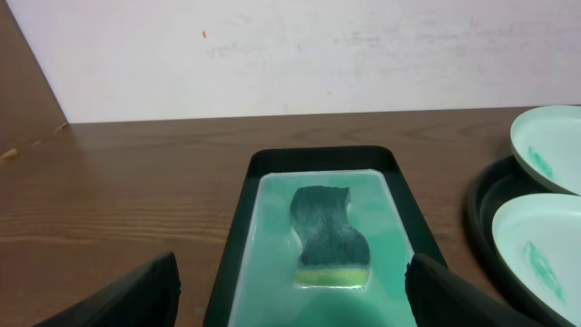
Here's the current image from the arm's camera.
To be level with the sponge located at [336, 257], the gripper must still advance 15.1 cm.
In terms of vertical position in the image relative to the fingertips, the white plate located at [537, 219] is further up.
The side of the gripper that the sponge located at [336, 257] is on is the right.
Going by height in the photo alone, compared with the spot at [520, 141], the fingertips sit lower.
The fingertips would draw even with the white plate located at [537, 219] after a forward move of 18.2 cm.
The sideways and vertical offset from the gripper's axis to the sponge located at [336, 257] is 4.3 cm right and 14.0 cm down.
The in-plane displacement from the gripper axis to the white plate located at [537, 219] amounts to 26.0 cm right and 11.6 cm down.
